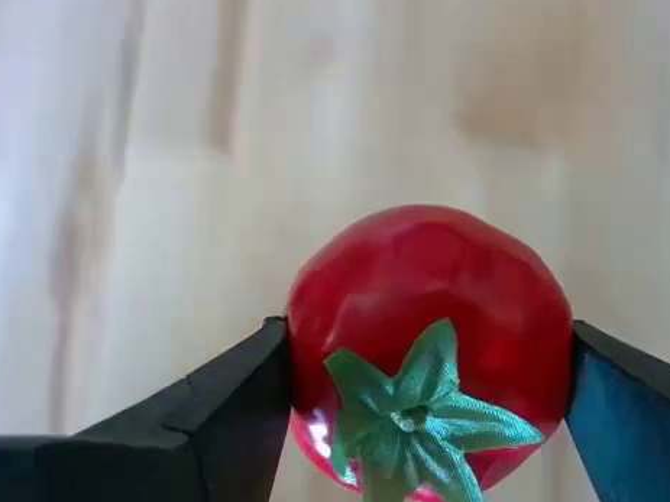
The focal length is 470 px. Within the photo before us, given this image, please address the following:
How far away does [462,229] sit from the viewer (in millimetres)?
93

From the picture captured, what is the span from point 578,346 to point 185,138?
0.164m

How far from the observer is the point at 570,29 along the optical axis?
17.4 centimetres

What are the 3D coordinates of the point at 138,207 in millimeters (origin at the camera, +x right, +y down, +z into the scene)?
(-78, -17, 195)

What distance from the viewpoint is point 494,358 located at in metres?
0.084

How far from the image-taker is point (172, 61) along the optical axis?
0.648 ft

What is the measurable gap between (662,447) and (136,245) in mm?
184

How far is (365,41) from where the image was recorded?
18.6cm

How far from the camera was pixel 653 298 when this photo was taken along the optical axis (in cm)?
16.2

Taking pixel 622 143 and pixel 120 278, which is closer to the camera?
pixel 622 143

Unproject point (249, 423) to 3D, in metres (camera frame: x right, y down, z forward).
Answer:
(-0.014, 0.028, 0.077)

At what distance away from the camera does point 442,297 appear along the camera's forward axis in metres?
0.086

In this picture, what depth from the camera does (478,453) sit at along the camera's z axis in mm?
88

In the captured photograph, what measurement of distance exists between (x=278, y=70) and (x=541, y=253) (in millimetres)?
126

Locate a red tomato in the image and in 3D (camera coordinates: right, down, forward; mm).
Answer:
(426,345), at (17, 17, 83)

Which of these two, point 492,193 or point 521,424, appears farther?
point 492,193

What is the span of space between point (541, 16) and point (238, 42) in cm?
12.1

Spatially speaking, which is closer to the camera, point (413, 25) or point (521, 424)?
point (521, 424)
